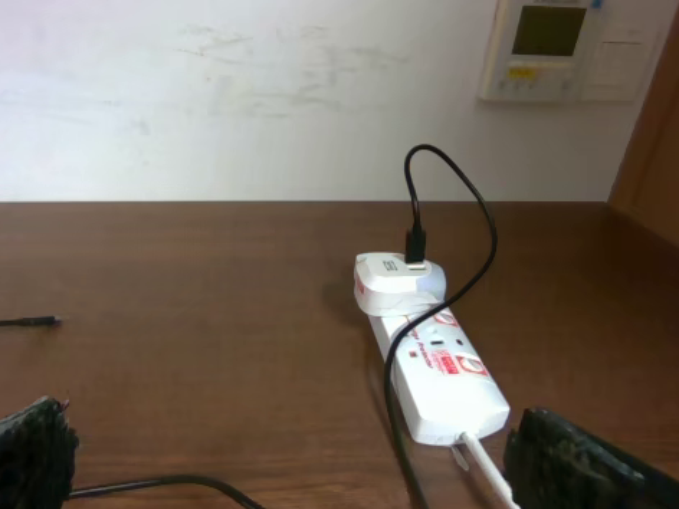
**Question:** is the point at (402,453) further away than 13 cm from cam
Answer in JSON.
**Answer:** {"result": true}

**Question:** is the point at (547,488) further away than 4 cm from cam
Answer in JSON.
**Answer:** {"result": true}

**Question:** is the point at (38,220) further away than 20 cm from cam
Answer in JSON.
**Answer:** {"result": true}

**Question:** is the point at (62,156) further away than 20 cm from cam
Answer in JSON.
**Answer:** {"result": true}

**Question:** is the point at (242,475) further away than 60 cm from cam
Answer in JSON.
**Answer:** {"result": false}

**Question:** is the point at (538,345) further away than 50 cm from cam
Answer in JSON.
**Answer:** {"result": false}

